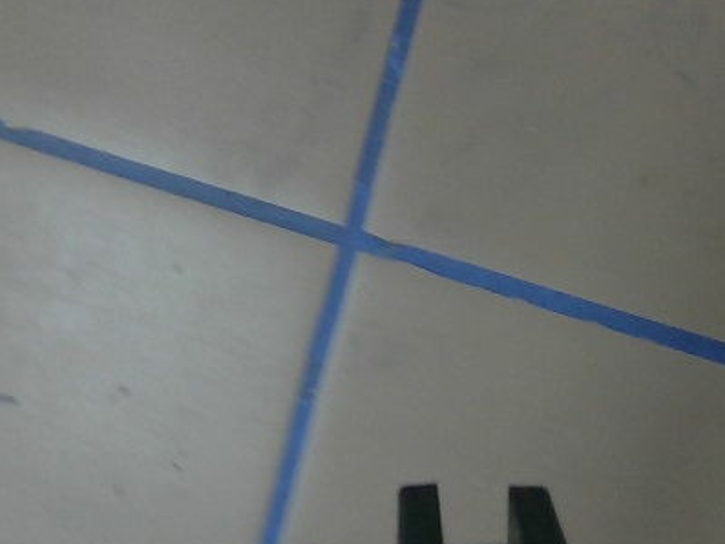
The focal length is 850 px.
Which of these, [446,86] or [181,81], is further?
[181,81]

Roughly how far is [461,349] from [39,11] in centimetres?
26.8

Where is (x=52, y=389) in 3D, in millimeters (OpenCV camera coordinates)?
(-159, 60, 449)

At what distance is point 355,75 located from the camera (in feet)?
1.307

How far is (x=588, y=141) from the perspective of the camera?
0.380m

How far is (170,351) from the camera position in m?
0.433

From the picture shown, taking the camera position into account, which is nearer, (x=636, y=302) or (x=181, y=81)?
(x=636, y=302)

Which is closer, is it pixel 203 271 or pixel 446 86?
pixel 446 86

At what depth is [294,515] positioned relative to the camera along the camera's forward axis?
1.409 ft

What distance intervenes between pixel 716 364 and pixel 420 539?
0.933 ft

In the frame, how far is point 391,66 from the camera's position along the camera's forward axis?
0.394 metres

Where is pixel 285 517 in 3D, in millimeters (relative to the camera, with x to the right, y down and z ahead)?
(-38, 122, 430)

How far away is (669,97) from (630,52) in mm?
27

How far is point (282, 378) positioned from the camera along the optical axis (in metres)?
0.423

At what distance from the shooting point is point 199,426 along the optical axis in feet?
1.425

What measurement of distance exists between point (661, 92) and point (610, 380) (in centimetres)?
13.4

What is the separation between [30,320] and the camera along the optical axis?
0.447m

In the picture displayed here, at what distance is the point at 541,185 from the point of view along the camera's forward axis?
0.386 metres

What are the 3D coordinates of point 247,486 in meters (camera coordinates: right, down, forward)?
(-0.057, 0.107, 0.433)

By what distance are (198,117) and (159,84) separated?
25 mm

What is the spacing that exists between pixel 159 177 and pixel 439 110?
0.142 metres
